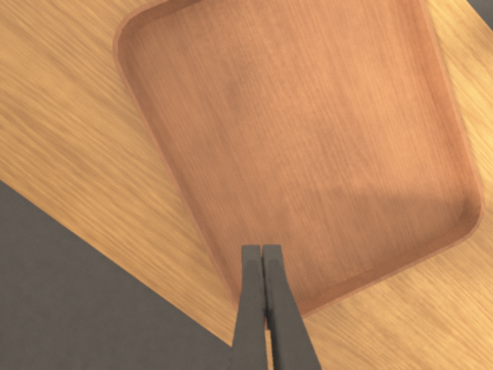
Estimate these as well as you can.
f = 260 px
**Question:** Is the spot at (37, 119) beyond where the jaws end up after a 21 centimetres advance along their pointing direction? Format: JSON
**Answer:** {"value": false}

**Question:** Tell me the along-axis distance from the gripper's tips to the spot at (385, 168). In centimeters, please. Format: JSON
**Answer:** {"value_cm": 8.1}

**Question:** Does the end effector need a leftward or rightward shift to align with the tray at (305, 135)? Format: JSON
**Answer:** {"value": "right"}

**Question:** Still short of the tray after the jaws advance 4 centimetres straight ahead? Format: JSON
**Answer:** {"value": true}

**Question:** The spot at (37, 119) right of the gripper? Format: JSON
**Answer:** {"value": false}

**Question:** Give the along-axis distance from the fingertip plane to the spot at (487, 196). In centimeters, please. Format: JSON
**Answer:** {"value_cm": 7.7}

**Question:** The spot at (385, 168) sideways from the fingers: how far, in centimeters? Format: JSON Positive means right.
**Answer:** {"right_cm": 10.4}

